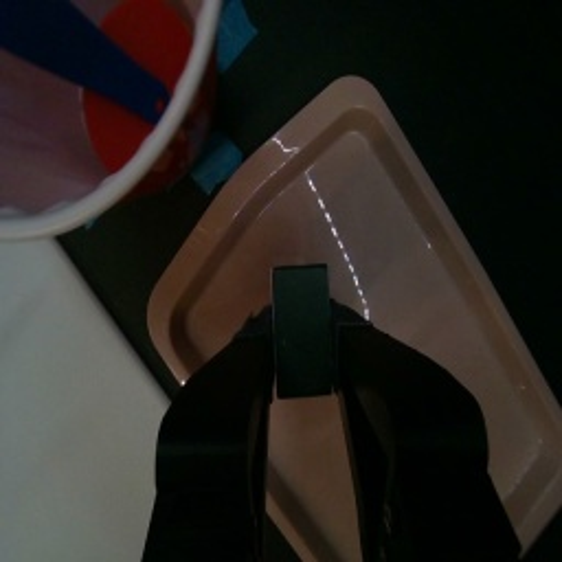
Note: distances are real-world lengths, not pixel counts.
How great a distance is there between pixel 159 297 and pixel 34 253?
2.68 inches

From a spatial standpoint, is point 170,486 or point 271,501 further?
point 271,501

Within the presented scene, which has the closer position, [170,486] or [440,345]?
[170,486]

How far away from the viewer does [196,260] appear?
17.0 centimetres

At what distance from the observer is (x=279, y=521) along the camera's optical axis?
0.588 feet

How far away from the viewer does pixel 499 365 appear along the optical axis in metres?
0.185

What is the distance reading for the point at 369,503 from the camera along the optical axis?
3.95 inches

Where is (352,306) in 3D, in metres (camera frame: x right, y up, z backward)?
(0.036, -0.010, -0.181)

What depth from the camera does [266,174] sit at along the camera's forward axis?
167mm

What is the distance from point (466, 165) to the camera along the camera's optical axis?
0.179 meters

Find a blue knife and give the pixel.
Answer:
(124,88)

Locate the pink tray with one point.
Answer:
(418, 242)

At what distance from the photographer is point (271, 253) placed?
178mm

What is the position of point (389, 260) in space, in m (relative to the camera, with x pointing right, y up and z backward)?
(0.056, 0.008, -0.180)

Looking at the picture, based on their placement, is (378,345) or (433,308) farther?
(433,308)

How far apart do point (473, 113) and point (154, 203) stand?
16.8 cm

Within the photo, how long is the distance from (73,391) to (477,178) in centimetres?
23.0

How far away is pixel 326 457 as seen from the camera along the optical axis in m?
0.186

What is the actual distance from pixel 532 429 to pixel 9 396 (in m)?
0.284
